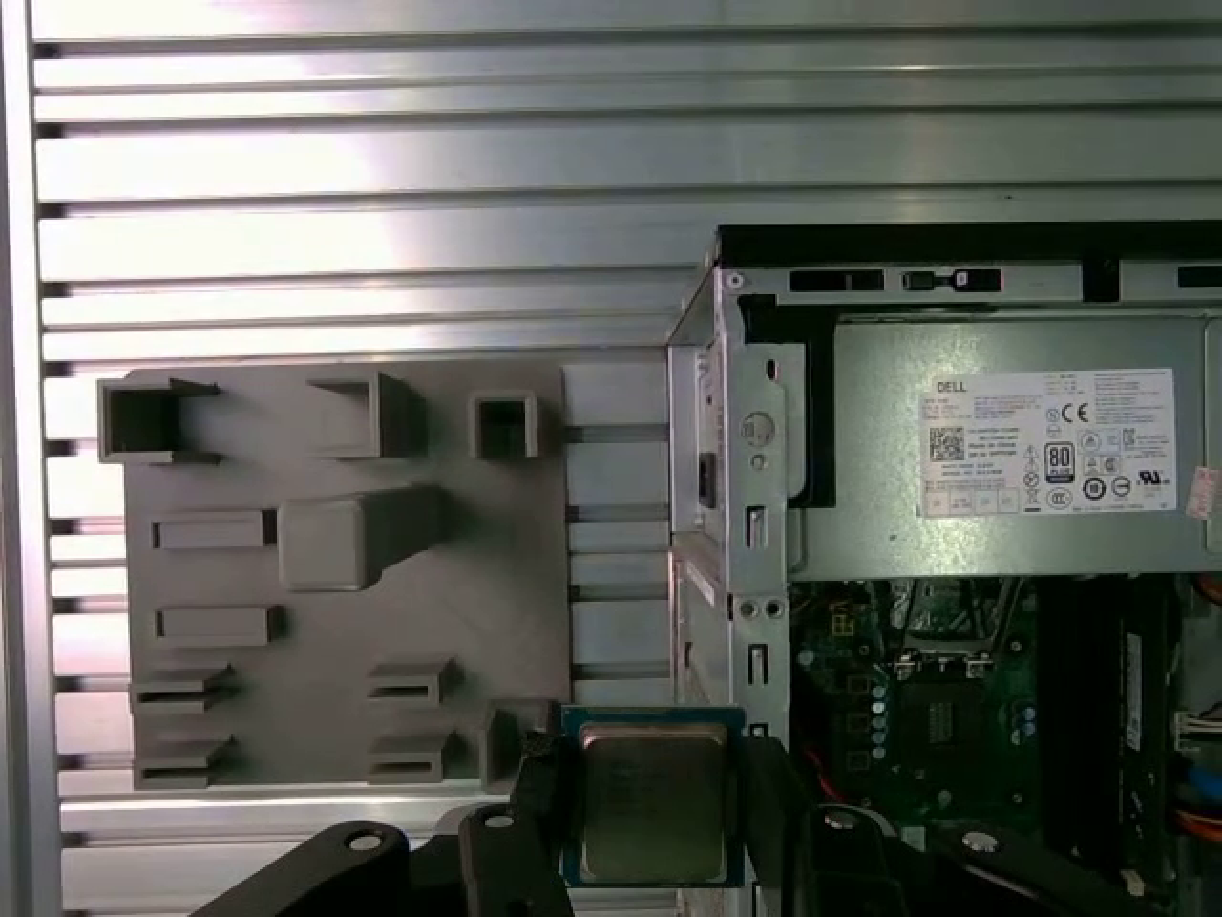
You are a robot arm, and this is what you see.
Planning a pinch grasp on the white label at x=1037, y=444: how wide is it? 4.2cm
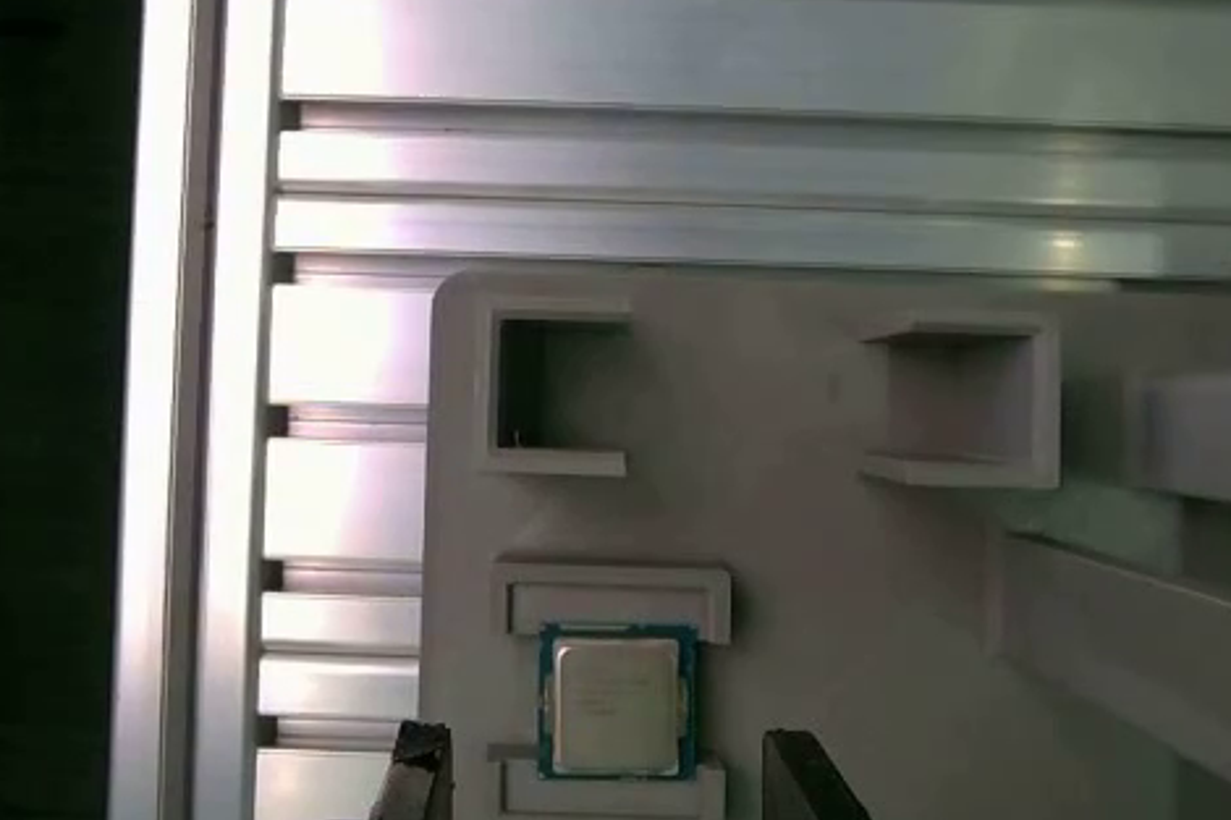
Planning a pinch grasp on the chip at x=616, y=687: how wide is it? 3.6cm
